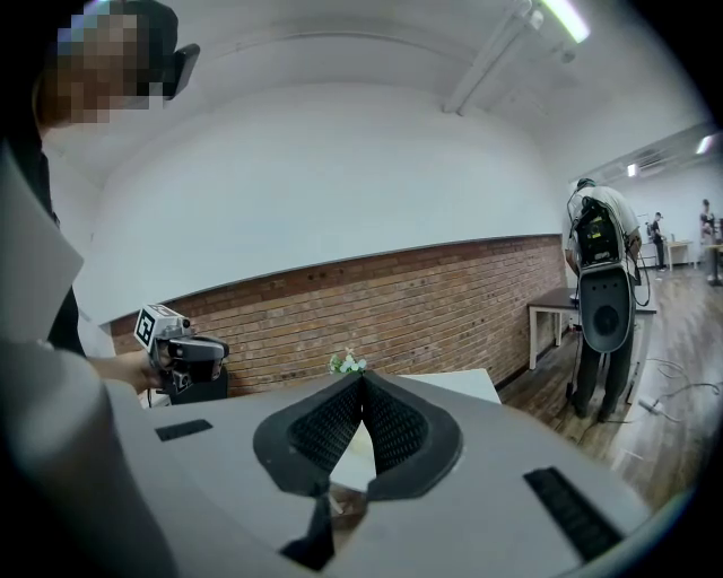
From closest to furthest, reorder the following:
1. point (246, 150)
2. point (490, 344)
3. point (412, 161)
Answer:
1. point (246, 150)
2. point (412, 161)
3. point (490, 344)

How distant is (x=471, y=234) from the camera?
1103mm

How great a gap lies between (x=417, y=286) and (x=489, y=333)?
0.830 metres

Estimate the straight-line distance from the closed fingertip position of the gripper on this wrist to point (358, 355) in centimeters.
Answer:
104.3

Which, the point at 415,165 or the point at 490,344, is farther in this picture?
the point at 490,344

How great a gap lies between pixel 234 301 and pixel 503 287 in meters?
2.138

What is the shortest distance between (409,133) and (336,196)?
85.8cm

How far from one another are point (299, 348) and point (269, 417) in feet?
3.574

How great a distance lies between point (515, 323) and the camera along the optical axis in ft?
4.351

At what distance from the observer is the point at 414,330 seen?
3.760 feet

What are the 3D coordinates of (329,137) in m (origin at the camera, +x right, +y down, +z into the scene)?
(-0.223, -1.022, 0.916)

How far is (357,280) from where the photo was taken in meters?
1.095

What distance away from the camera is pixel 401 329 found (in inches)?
44.54

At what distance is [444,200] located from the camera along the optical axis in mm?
1071

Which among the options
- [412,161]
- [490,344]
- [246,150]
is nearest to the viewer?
[246,150]

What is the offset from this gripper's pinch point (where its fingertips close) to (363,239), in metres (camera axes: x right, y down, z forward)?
(0.010, -0.338, 0.856)

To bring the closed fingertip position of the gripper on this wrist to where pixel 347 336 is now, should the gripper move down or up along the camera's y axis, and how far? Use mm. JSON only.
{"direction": "down", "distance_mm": 252}

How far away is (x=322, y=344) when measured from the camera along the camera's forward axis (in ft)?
3.427

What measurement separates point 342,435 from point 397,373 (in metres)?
1.182

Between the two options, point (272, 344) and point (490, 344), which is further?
point (490, 344)

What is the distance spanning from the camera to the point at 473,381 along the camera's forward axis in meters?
0.628

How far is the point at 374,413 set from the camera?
8.4cm

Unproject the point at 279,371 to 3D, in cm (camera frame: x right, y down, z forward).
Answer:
(-54.0, 53.9, 99.2)

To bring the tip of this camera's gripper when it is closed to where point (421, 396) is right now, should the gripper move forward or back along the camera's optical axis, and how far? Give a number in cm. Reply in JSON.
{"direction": "back", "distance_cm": 4.0}

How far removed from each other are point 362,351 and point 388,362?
20.1 cm

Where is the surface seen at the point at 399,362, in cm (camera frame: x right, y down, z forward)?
(25.4, 51.0, 112.1)
